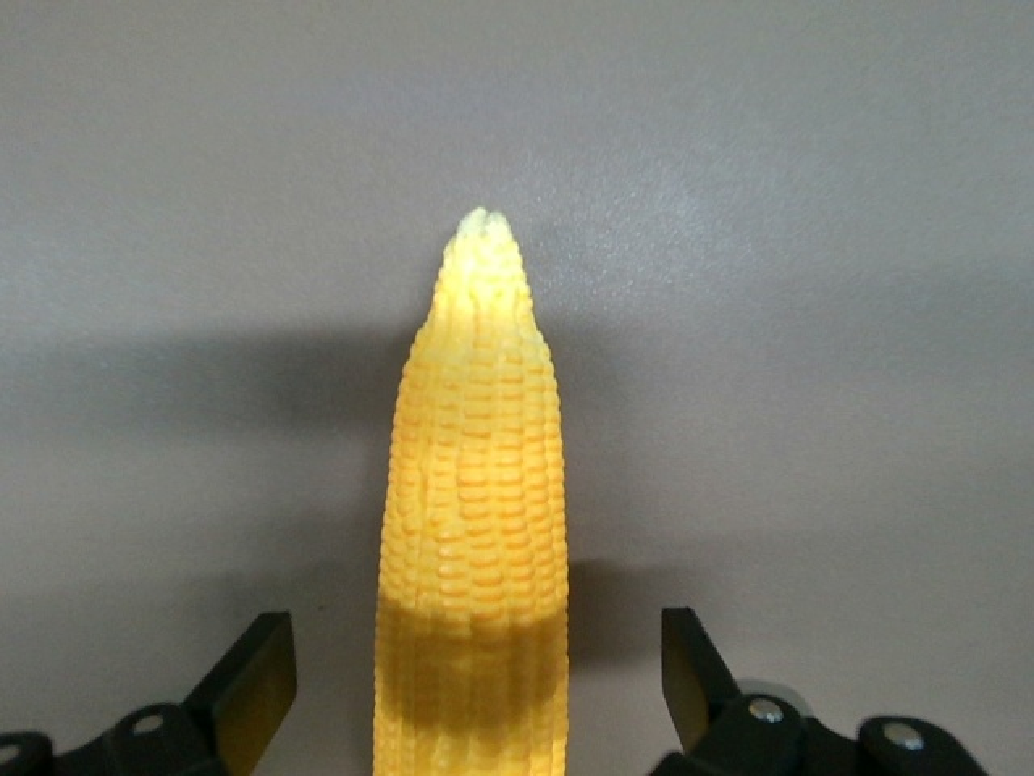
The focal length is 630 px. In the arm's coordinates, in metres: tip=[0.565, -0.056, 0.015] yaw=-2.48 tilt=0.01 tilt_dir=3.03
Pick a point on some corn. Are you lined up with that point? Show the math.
Corn: at (472, 597)
Going straight down, the gripper lands at: (479, 618)
Offset right in the image ≈ 0.000 m
Offset up in the image ≈ 0.018 m
Image right, in the arm's axes = (cos(yaw), sin(yaw)) = (cos(-2.48), sin(-2.48)) = (-0.789, -0.614)
Image up, in the arm's axes = (-sin(yaw), cos(yaw)) = (0.614, -0.789)
Move = offset right × image right + offset up × image up = 0.000 × (-0.789, -0.614) + 0.018 × (0.614, -0.789) = (0.011, -0.014) m
Target = tip + move = (0.565, -0.056) + (0.011, -0.014) = (0.576, -0.070) m
Distance to move = √(0.011² + (-0.014)²) = 0.018 m
Lined up (within 0.02 m)? 0.018 < 0.02, so yes
